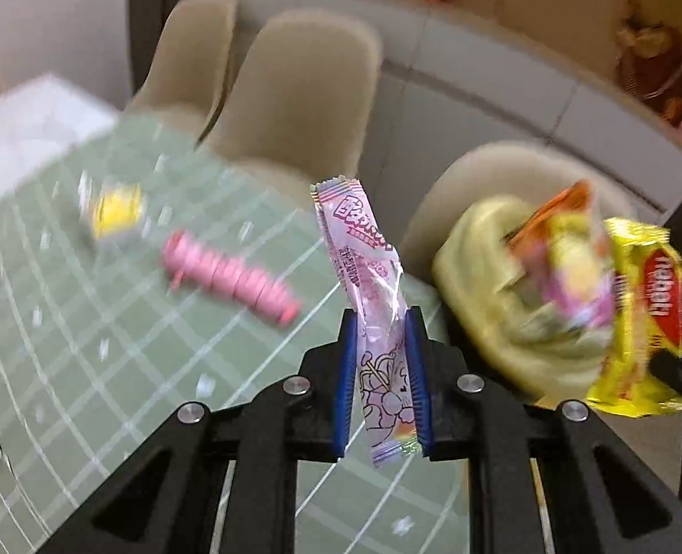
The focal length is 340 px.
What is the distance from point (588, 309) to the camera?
0.261 meters

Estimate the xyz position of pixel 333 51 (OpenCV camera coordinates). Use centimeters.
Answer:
(-3.3, -54.9, 71.4)

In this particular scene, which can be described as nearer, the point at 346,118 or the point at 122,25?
the point at 346,118

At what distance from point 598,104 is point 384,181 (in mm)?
704

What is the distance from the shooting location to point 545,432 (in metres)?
0.061

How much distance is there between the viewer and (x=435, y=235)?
1.297 feet

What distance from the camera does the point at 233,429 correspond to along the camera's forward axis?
72 millimetres

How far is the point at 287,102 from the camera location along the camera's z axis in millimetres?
825

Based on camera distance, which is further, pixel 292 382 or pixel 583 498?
pixel 292 382

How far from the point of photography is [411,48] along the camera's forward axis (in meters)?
0.746

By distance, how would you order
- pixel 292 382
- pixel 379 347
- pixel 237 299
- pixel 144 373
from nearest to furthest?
pixel 292 382
pixel 379 347
pixel 144 373
pixel 237 299

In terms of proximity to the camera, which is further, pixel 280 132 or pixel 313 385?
pixel 280 132

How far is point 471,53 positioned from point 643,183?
578 millimetres

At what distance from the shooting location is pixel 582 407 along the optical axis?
60mm

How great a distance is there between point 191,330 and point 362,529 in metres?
0.215

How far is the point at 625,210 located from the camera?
0.368 metres

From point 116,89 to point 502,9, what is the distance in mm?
2007

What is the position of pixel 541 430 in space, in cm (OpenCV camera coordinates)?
(4.3, 3.6, 6.1)

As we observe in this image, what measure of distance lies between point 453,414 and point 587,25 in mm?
1169

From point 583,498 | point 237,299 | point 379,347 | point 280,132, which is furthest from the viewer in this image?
point 280,132

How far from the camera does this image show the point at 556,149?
71.5 centimetres

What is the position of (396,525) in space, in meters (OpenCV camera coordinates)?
(0.035, 0.192, 0.209)

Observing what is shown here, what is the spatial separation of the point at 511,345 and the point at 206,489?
0.264 meters
